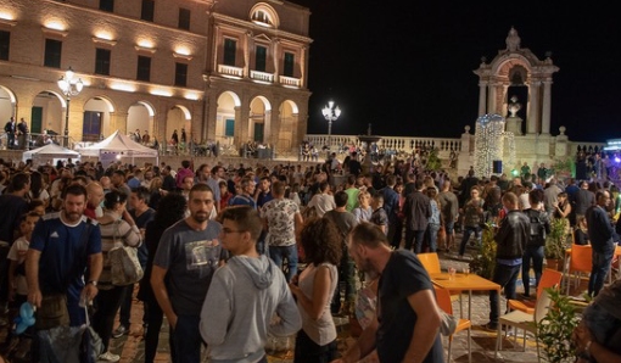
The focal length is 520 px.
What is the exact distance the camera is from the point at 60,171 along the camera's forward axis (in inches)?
511

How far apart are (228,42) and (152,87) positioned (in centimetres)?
634

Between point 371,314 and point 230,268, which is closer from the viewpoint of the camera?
point 230,268

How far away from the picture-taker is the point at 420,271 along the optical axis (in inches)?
113

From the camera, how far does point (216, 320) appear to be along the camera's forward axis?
2.78 m

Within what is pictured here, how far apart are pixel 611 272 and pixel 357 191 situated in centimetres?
541

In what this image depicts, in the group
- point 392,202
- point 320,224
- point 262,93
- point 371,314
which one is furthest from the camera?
point 262,93

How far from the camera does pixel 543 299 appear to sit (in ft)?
18.2

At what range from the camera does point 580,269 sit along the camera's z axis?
897cm

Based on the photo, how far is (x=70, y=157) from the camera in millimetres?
18957

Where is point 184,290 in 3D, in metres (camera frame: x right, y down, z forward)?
(-0.96, 0.83, 3.95)

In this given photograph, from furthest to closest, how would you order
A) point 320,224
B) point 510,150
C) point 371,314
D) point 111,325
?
point 510,150, point 111,325, point 320,224, point 371,314

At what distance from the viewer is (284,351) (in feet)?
20.1

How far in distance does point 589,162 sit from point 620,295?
896 inches

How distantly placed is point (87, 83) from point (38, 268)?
2895 centimetres

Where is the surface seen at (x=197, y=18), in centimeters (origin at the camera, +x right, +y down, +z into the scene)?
(-757, -1092, 3503)

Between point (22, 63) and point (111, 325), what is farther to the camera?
point (22, 63)

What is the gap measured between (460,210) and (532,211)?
26.4 feet

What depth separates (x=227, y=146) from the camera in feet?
116

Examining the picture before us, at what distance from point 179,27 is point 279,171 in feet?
68.9

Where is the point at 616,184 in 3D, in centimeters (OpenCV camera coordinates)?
(1167, 11, 2008)

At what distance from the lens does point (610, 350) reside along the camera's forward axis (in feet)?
8.71

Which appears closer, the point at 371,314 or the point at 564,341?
the point at 371,314
